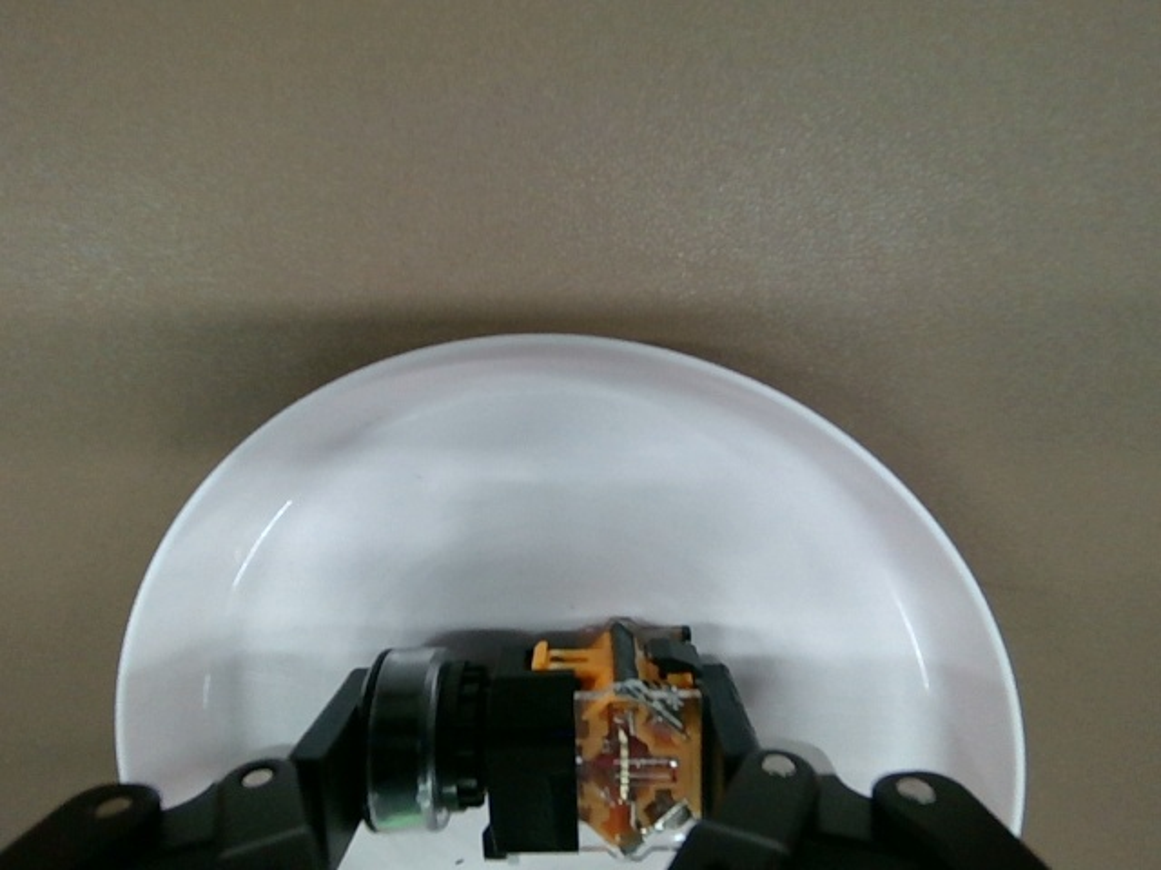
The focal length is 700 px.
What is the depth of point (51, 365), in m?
0.15
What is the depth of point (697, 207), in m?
0.14
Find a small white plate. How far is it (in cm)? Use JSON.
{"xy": [510, 481], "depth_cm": 14.6}
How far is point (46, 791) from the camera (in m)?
0.17
